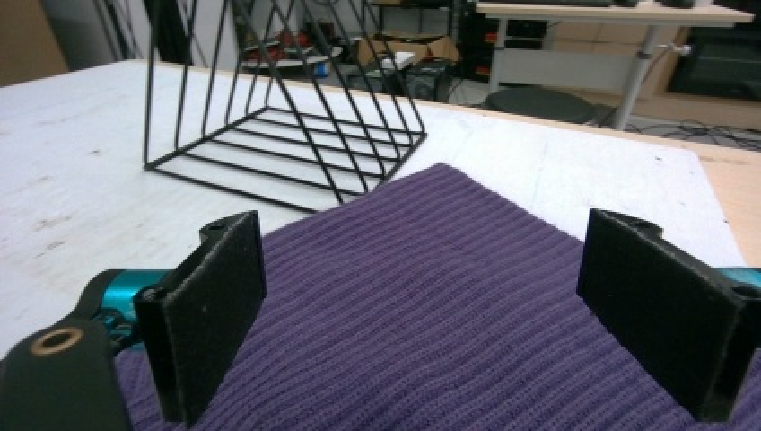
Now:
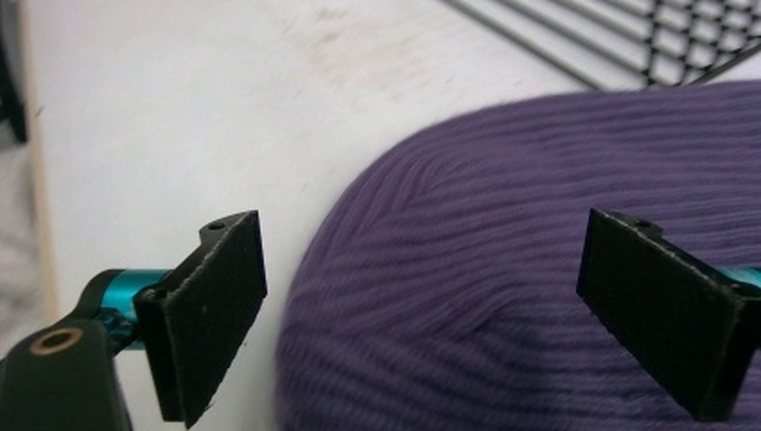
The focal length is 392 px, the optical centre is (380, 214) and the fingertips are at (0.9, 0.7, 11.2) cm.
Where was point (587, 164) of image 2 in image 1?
[308, 277]
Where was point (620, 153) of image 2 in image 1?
[329, 260]
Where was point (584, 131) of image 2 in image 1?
[302, 252]
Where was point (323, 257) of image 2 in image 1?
out of view
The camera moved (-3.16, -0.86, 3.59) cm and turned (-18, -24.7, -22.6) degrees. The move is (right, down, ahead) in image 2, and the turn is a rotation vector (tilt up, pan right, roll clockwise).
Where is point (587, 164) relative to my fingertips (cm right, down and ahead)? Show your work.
In image 1: (308, 277)
Lens distortion: small
With the camera's turn undone = (308, 277) rotated by (18, 24.7, 22.6) degrees = (483, 155)
Parallax in x = 483 - 587 = -104 px
Pixels from centre = 483 - 380 = 103 px
Depth = (focal length × move right - pixels from centre × move ahead) / parallax = (392 × (-3.16) - 103 × 3.59) / (-104) = (-1238.72 - 369.77) / (-104) = -1608.49 / (-104) = 15.5 cm
Right of the camera = (x - centre x) × depth / focal length = (587 - 380) × 15.5 / 392 = 8.2 cm
Down from the camera = (y - centre y) × depth / focal length = (164 - 214) × 15.5 / 392 = -2.0 cm
Offset = (right, down, depth) - fingertips = (8.2, -2.0, 15.5) - (0.9, 0.7, 11.2) = (7.3, -2.7, 4.3) cm
Would the fingertips close on that exact spot? no
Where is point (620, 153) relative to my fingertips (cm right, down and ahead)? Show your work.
In image 1: (329, 260)
Lens distortion: small
With the camera's turn undone = (329, 260) rotated by (18, 24.7, 22.6) degrees = (510, 147)
Parallax in x = 510 - 620 = -110 px
Pixels from centre = 510 - 380 = 130 px
Depth = (focal length × move right - pixels from centre × move ahead) / parallax = (392 × (-3.16) - 130 × 3.59) / (-110) = (-1238.72 - 466.7) / (-110) = -1705.42 / (-110) = 15.5 cm
Right of the camera = (x - centre x) × depth / focal length = (620 - 380) × 15.5 / 392 = 9.5 cm
Down from the camera = (y - centre y) × depth / focal length = (153 - 214) × 15.5 / 392 = -2.4 cm
Offset = (right, down, depth) - fingertips = (9.5, -2.4, 15.5) - (0.9, 0.7, 11.2) = (8.6, -3.1, 4.3) cm
Would the fingertips close on that exact spot? no
